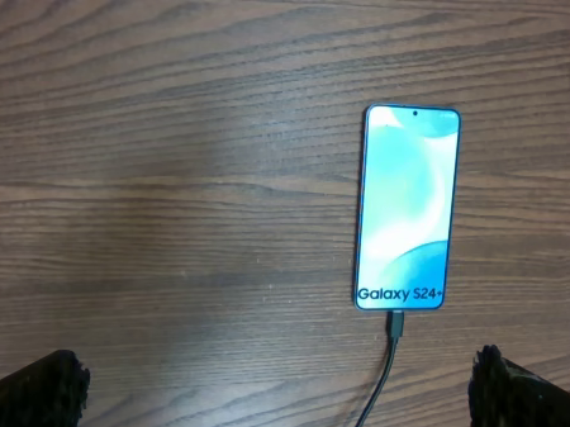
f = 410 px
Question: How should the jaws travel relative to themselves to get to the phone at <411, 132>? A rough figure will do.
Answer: 10 centimeters to the right / 0 centimeters up / 24 centimeters forward

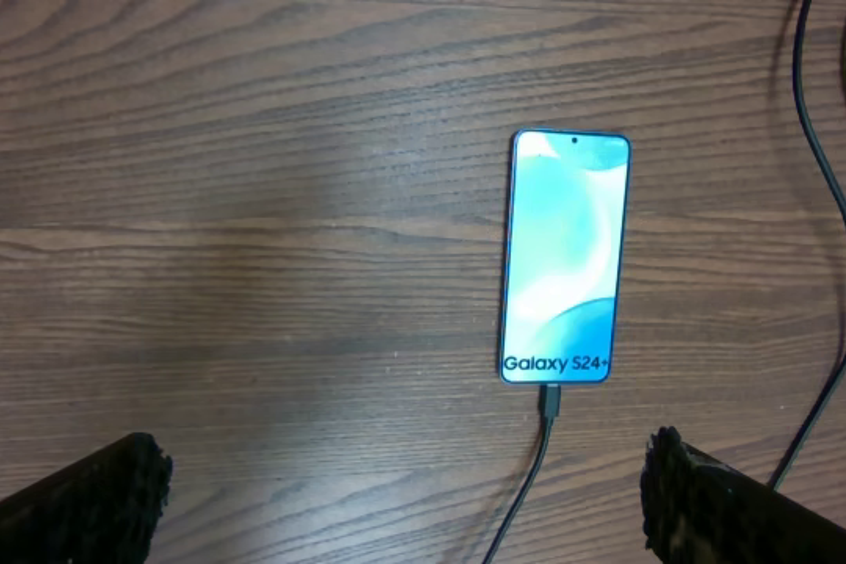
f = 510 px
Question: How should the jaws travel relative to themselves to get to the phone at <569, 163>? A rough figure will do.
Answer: 10 centimeters to the right / 0 centimeters up / 24 centimeters forward

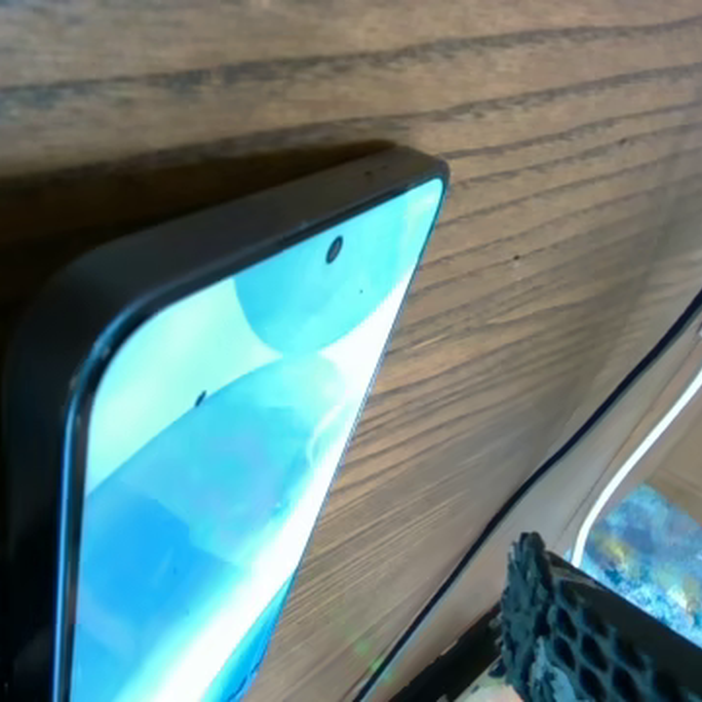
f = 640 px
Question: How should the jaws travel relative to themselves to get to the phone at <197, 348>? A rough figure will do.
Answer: 1 centimeter to the left / 5 centimeters up / 2 centimeters back

